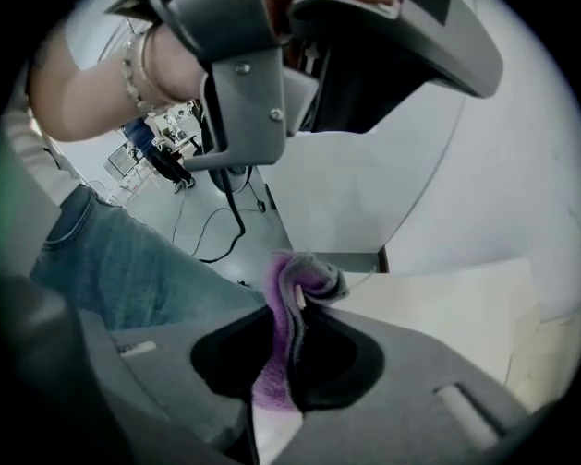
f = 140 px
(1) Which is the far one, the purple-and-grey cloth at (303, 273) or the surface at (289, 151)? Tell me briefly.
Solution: Probably the surface at (289, 151).
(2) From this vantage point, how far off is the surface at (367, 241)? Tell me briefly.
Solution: Estimated at 28 inches.
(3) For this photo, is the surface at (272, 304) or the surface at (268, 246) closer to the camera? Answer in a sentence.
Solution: The surface at (272, 304) is in front.
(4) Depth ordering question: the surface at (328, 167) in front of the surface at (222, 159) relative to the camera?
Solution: no
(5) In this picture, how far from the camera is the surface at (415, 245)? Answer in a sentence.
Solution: It's about 19 inches away.
